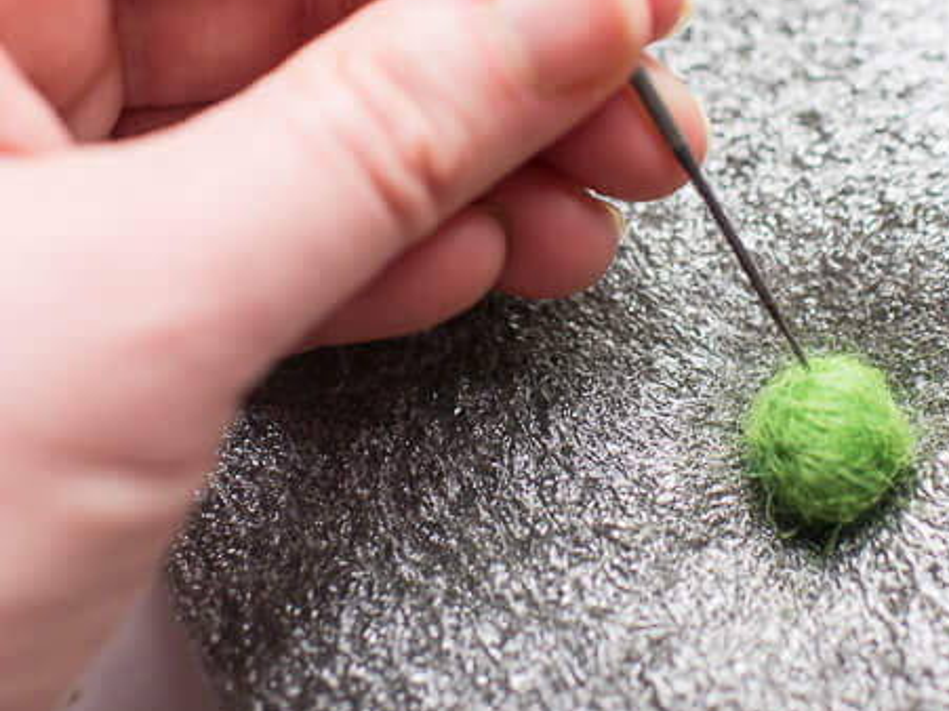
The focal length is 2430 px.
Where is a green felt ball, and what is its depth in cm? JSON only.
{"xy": [828, 440], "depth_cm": 23.3}
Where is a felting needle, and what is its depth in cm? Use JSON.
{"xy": [640, 74], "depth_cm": 23.6}
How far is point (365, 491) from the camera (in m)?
0.24
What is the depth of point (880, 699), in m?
0.23
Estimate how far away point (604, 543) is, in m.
0.24
